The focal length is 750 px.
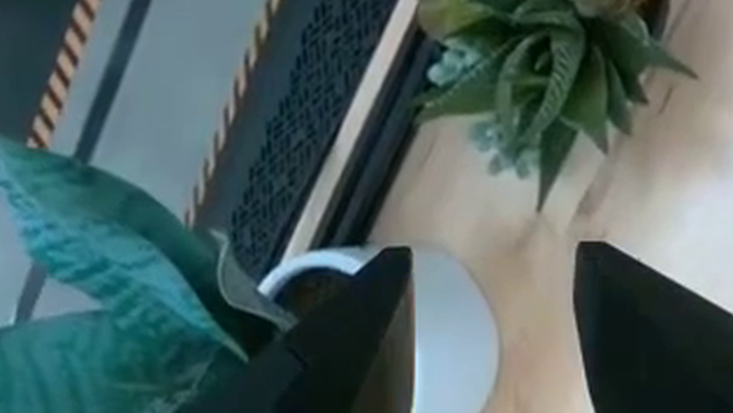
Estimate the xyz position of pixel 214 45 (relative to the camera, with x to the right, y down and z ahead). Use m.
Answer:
(-0.338, -0.364, 1.696)

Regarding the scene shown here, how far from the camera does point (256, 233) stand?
823mm

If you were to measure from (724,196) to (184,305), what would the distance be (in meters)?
0.22

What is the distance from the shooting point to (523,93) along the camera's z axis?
0.26 meters

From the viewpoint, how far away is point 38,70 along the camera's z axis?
6.838 feet

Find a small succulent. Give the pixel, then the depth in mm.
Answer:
[546,5], 242 mm

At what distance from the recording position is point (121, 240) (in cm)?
24.1

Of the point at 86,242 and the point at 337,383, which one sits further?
the point at 86,242

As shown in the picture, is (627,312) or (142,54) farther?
(142,54)

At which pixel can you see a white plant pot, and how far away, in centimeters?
[455, 339], 33.2 centimeters

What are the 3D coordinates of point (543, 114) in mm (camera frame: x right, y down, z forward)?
(56, -29, 232)

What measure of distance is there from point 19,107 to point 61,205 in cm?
209.9

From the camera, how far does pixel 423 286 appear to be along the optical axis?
0.34 metres

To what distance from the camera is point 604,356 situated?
3.59 inches

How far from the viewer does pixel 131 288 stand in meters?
0.27

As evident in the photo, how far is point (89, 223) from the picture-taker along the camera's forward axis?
23.7 cm

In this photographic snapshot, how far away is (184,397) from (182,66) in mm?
1570

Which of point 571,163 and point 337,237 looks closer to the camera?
point 571,163

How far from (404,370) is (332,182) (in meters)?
0.31
